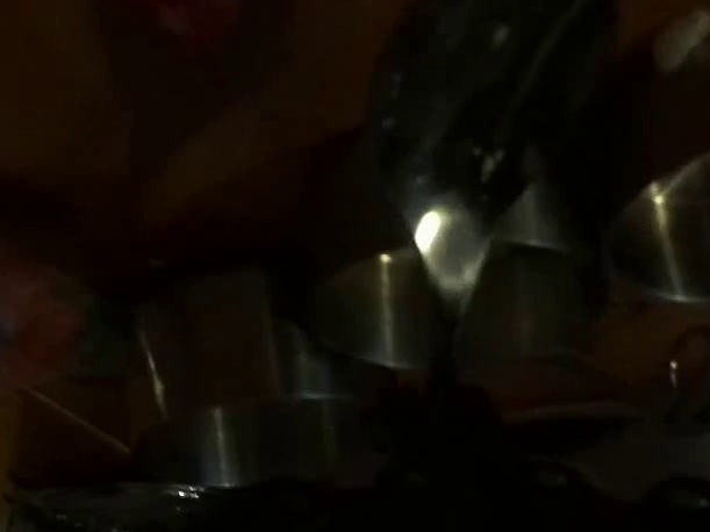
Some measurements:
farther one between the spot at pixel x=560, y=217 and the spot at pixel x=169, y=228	The spot at pixel x=169, y=228
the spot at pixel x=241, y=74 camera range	17.2 centimeters
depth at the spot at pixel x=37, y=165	19.6 centimeters
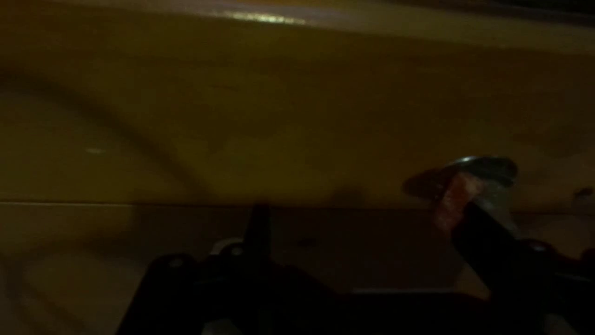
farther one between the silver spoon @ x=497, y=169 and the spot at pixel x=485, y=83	The silver spoon @ x=497, y=169
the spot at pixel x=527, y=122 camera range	14.3 centimeters
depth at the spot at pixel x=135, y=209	15.6 centimeters
